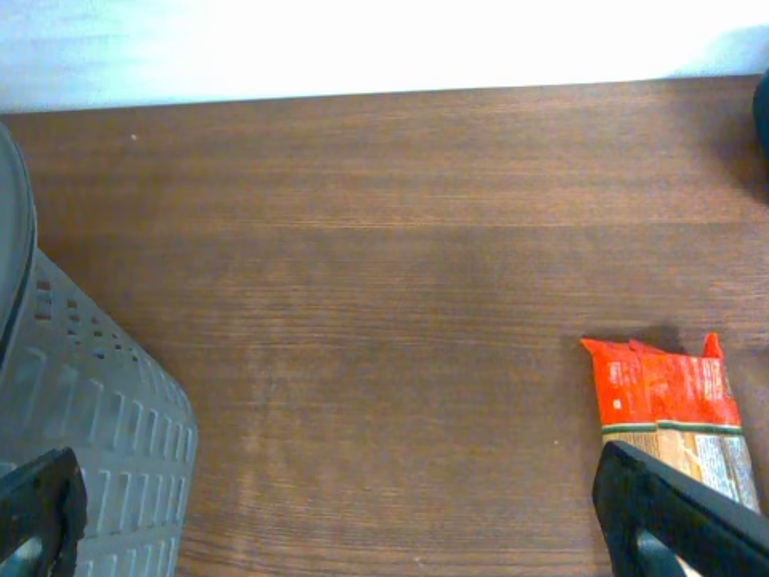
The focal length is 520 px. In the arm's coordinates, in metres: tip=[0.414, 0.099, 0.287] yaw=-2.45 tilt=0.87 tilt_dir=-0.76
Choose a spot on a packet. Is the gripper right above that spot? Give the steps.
Packet: pixel (667, 406)
Where the gripper would land: (395, 505)
Error right in the image ≈ 0.183 m
Error up in the image ≈ 0.061 m
Image right, in the arm's axes = (cos(yaw), sin(yaw)) = (cos(-2.45), sin(-2.45)) = (-0.770, -0.638)
Image up, in the arm's axes = (-sin(yaw), cos(yaw)) = (0.638, -0.770)
Move = error right · image right + error up · image up = 0.183 · (-0.770, -0.638) + 0.061 · (0.638, -0.770) = (-0.102, -0.164) m
New position = tip + move = (0.414, 0.099) + (-0.102, -0.164) = (0.312, -0.065) m
Length of the move = √((-0.102)² + (-0.164)²) = 0.193 m
Lined up (within 0.02 m)? 0.193 ≥ 0.02, so no
